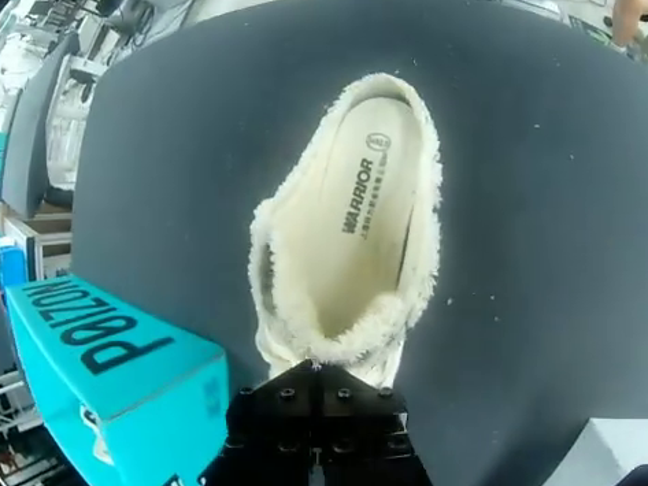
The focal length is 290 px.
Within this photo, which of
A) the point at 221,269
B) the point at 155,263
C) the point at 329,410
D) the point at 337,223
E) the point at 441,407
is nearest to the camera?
the point at 329,410

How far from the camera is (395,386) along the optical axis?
215 mm

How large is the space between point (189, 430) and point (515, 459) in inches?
12.63

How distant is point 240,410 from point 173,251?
25.6 cm

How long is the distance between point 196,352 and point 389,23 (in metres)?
0.35

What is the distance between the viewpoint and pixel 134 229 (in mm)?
309

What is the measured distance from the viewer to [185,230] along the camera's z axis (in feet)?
0.91

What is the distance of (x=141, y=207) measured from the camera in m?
0.30

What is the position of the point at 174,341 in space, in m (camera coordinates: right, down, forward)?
(-0.153, 0.100, 0.256)

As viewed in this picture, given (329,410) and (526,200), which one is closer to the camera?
(329,410)

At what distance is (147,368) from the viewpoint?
0.645 ft

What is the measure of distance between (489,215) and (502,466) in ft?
0.79

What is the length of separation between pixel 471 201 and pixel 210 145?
24.1 cm

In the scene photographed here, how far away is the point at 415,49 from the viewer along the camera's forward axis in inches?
7.64

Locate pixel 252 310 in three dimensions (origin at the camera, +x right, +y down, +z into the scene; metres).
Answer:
(-0.065, 0.061, 0.254)

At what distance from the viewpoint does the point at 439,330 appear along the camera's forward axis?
20.2 centimetres

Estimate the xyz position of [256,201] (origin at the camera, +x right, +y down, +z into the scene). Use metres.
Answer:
(-0.058, -0.036, 0.247)

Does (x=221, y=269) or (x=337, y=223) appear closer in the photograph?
(x=337, y=223)

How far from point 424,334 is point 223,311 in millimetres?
185

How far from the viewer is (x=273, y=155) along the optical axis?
0.24 m

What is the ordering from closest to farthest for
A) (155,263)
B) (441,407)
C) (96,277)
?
(441,407) < (155,263) < (96,277)

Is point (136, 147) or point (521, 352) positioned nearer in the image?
point (521, 352)

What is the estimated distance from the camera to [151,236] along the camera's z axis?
0.976ft
